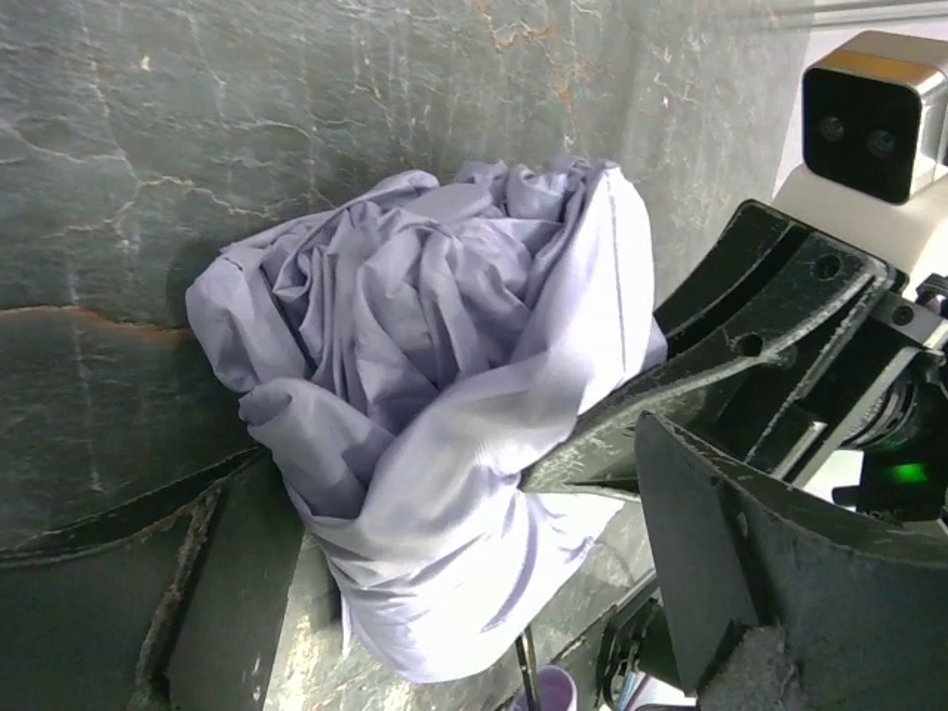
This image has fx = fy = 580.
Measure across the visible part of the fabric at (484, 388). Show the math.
Actual span ≈ 10.0 cm
Edge pixels: (289, 494), (653, 298)
Span in the image = √((653 − 289)² + (494 − 298)²) = 413 px
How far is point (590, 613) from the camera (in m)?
0.425
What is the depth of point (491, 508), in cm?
13.8
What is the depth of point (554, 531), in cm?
18.5
